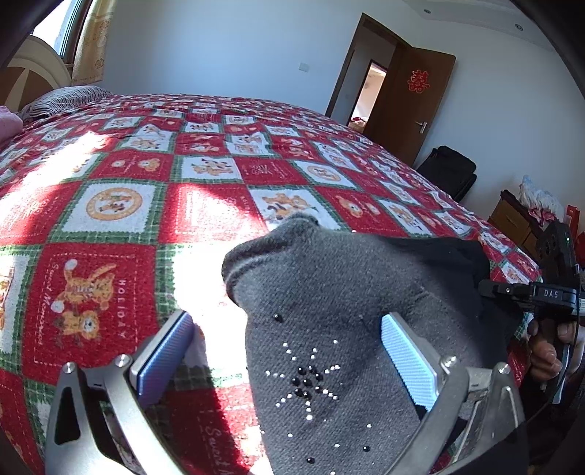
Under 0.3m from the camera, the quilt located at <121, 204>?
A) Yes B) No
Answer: A
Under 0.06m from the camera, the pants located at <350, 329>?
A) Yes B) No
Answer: B
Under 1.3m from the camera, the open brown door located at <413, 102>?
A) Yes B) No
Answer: B
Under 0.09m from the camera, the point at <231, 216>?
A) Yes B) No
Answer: B
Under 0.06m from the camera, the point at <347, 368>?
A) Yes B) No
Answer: B
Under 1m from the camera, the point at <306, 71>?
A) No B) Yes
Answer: A
